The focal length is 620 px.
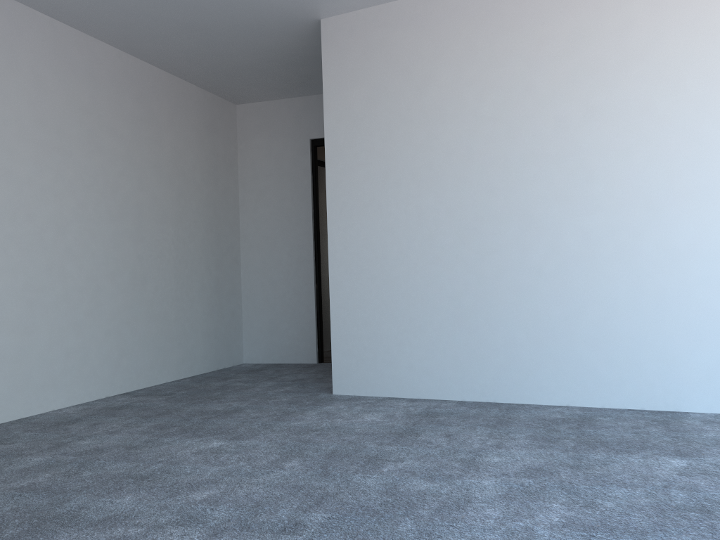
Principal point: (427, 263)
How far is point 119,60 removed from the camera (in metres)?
4.53

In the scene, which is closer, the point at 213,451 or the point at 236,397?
the point at 213,451

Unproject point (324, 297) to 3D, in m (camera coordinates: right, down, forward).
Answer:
(-1.13, 0.37, 6.76)

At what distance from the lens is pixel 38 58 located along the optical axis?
3.86 meters

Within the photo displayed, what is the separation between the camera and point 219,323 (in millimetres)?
5581

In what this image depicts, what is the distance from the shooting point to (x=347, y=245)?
4034mm

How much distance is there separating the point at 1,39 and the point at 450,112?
2668mm

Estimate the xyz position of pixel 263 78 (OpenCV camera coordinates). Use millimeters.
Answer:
(-1401, -1580, 5269)

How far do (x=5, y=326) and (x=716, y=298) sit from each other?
12.9 feet

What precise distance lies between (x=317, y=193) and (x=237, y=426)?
9.86ft

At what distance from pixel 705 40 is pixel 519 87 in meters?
0.99

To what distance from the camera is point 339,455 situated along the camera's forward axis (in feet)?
8.52

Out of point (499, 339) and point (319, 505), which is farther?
point (499, 339)

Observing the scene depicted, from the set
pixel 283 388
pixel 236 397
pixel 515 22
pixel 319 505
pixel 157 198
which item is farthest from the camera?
pixel 157 198

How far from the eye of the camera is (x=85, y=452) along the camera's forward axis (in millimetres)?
2806

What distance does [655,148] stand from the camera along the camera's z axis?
128 inches

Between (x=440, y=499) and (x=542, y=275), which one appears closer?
(x=440, y=499)

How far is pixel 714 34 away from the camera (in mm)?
3149

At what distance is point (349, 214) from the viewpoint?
4.04m

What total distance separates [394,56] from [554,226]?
150 centimetres

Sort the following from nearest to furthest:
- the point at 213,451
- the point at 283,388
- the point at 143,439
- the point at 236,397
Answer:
the point at 213,451, the point at 143,439, the point at 236,397, the point at 283,388

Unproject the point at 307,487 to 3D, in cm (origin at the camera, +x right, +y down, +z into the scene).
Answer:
(-43, 80, 220)

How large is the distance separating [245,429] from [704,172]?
2686 mm
